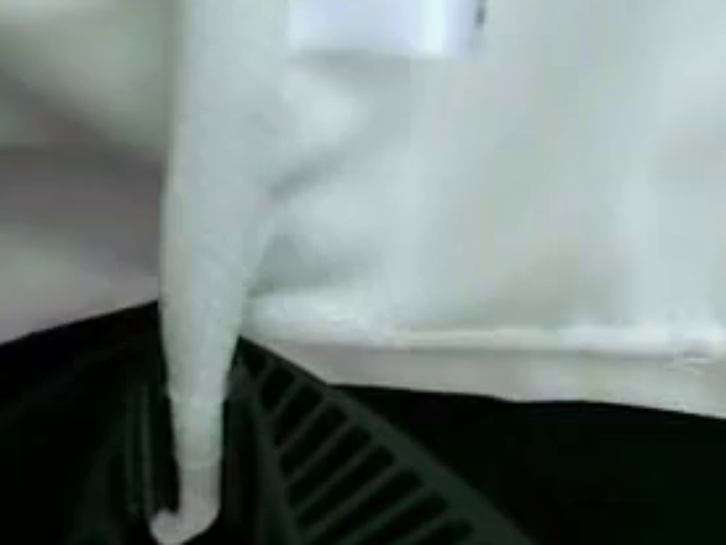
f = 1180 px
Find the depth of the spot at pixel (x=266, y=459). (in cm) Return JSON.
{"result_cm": 13}
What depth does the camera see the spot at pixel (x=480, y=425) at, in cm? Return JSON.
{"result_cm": 18}
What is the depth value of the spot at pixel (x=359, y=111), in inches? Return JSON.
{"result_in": 6}
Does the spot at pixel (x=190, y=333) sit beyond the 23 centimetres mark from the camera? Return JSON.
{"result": false}
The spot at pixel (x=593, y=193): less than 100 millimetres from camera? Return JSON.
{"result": false}
